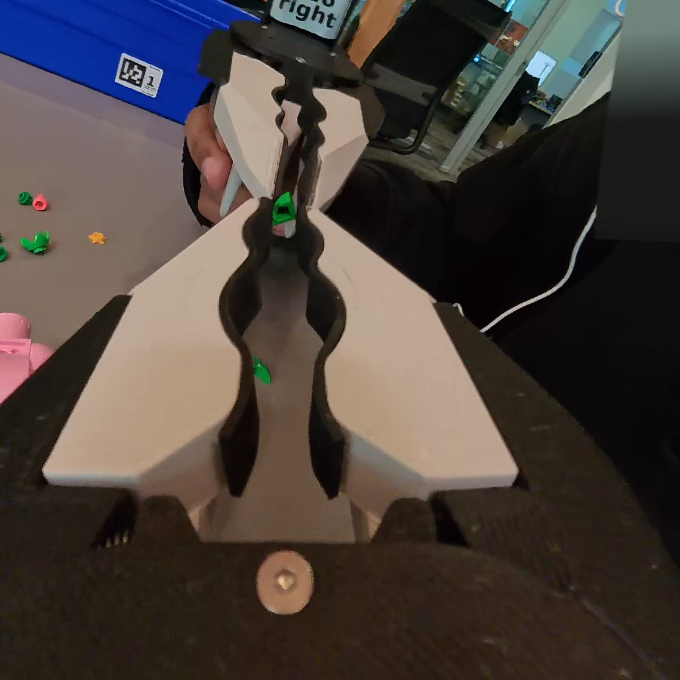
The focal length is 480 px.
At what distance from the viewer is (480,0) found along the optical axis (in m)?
1.54

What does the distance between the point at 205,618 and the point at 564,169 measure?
352 millimetres

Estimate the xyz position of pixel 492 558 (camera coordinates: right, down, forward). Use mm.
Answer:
(17, 24, 64)

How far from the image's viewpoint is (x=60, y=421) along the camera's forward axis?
2.78 inches

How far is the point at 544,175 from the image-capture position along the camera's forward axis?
343 mm

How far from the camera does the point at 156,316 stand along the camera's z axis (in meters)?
0.09

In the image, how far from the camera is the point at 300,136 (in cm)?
20.8

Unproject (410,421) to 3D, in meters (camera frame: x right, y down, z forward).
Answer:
(0.010, 0.011, 0.076)

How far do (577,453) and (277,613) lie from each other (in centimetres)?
4.6

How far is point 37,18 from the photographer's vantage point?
356 mm

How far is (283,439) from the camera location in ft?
0.81

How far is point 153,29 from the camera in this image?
1.238ft

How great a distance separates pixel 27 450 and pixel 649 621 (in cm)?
7.7

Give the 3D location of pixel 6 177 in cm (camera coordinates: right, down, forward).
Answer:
(-21.2, -10.4, 27.1)

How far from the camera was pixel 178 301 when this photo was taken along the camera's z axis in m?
0.09
